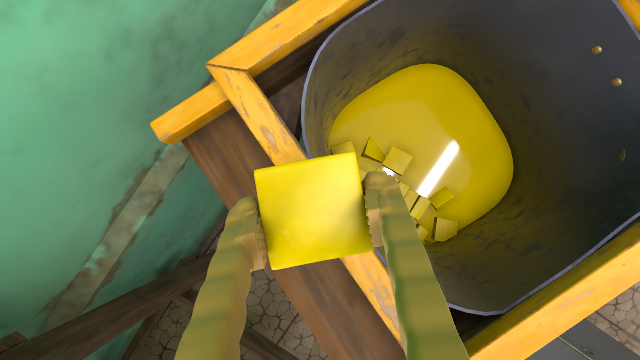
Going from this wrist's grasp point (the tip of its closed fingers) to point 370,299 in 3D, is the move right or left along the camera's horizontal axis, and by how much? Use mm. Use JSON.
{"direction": "right", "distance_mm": 58}

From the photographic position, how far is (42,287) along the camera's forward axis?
0.55 meters

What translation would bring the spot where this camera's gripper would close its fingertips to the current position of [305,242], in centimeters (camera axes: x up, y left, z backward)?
(-1.5, 0.4, 1.8)

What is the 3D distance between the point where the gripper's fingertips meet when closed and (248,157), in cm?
25.9

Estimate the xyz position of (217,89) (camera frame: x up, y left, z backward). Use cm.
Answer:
(10.7, 12.1, -38.5)

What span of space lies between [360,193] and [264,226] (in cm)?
4.9

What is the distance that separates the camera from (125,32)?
1.277ft

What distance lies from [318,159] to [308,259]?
0.05 metres

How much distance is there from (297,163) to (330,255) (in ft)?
0.15

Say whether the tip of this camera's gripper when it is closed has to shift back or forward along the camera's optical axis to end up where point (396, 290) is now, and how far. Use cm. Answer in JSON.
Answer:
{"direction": "back", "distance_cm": 8.4}

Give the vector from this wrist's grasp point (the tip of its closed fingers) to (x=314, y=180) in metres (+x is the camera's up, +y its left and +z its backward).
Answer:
(0.014, 0.000, 0.016)

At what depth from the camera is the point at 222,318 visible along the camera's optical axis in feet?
0.30

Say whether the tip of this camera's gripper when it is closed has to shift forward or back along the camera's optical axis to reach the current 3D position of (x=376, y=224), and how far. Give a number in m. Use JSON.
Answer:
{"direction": "back", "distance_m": 0.036}

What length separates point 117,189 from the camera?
0.57 metres

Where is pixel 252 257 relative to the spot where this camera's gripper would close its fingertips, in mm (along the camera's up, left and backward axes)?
(-19, 26, 33)

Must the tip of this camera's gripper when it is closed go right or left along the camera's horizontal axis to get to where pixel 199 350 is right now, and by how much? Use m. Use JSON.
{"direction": "left", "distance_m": 0.027}

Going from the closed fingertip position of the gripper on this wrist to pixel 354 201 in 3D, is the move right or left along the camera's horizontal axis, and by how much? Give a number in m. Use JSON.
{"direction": "right", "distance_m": 0.019}

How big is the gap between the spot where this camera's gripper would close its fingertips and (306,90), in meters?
0.26

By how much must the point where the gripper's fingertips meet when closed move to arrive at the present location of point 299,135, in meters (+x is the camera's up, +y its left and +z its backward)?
(0.086, 0.030, -0.351)

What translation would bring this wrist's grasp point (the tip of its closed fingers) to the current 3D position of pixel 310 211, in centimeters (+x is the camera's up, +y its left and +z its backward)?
(0.0, 0.2, 1.7)
